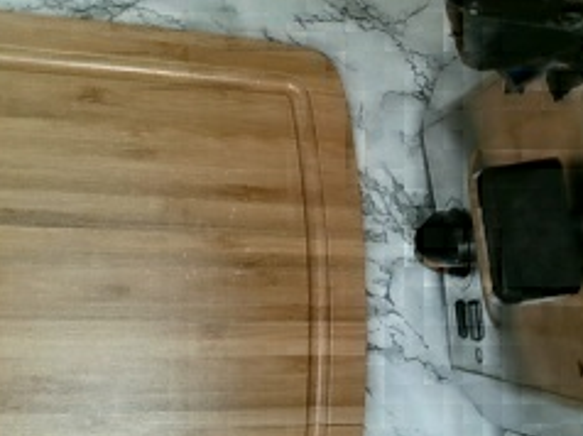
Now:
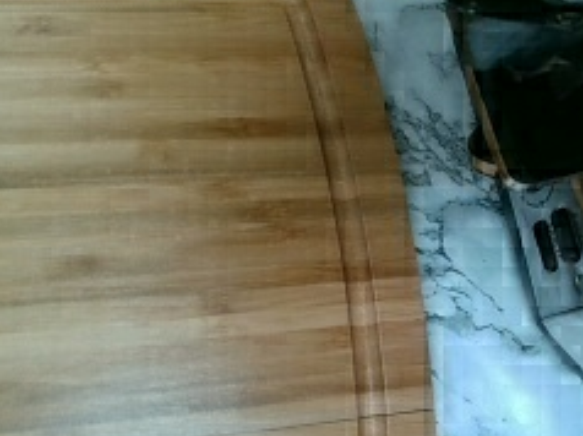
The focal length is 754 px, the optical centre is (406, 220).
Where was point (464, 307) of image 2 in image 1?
[398, 342]
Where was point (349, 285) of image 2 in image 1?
[312, 324]
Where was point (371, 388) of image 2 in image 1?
[318, 403]
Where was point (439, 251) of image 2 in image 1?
[386, 296]
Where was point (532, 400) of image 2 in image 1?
[440, 419]
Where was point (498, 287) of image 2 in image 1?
[427, 329]
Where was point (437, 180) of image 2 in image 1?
[392, 239]
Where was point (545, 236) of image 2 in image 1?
[461, 312]
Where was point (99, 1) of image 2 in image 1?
[142, 79]
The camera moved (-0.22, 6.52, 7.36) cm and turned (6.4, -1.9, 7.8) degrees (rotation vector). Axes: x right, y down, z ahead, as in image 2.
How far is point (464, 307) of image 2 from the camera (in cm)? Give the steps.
Match in image 1: (398, 342)
Lens distortion: small
Without the rotation = (398, 342) rotated by (-6.4, 1.9, -7.8) degrees = (446, 428)
Parallax in y = 428 − 307 = 121 px
Pixels from centre = 428 − 220 = 208 px
Depth = (focal length × move down − pixels from centre × move ahead) / parallax = (754 × 6.52 − 208 × 7.36) / 121 = (4916.08 − 1530.88) / 121 = 3385.2 / 121 = 28.0 cm
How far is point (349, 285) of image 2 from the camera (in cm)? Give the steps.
Match in image 1: (312, 324)
Lens distortion: small
Without the rotation = (312, 324) rotated by (-6.4, 1.9, -7.8) degrees = (356, 421)
Parallax in y = 421 − 285 = 136 px
Pixels from centre = 421 − 220 = 201 px
Depth = (focal length × move down − pixels from centre × move ahead) / parallax = (754 × 6.52 − 201 × 7.36) / 136 = (4916.08 − 1479.36) / 136 = 3436.72 / 136 = 25.3 cm
